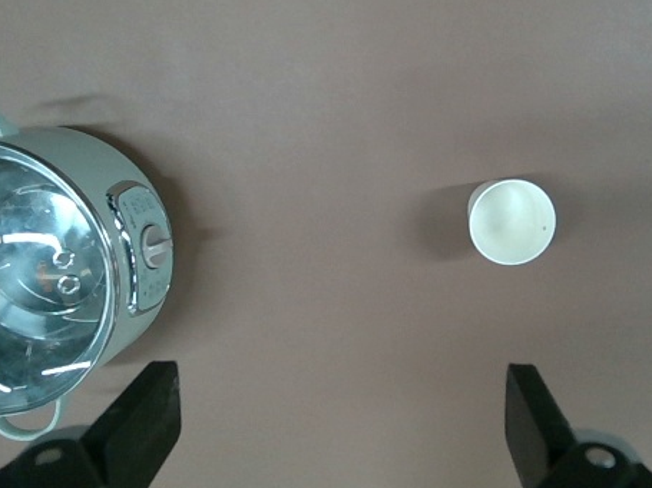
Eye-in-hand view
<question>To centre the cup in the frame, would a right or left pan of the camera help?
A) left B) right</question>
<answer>B) right</answer>
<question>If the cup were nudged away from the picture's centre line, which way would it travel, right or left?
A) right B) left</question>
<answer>A) right</answer>
